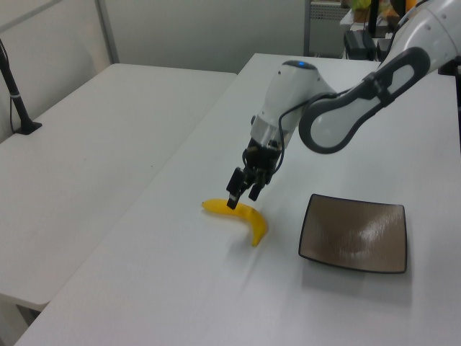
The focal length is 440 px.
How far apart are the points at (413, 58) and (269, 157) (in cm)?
33.9
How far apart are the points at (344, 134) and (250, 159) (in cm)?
22.8
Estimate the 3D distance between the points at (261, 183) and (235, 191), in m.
0.107
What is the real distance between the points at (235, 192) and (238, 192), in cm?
1.0
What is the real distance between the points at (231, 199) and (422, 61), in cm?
47.1
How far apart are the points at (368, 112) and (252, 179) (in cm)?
29.7
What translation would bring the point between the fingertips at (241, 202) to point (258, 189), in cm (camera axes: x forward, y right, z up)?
1.9, 4.0, 2.8
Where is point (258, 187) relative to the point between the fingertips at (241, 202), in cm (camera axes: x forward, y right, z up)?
1.8, 4.0, 3.5
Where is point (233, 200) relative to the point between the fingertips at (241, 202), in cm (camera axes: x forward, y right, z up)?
-5.7, -1.9, 0.7
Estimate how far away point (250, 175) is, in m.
0.968
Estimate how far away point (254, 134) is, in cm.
93.8
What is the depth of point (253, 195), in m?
1.071
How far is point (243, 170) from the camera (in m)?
0.955
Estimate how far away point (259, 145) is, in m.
0.961
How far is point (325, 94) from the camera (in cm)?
88.9
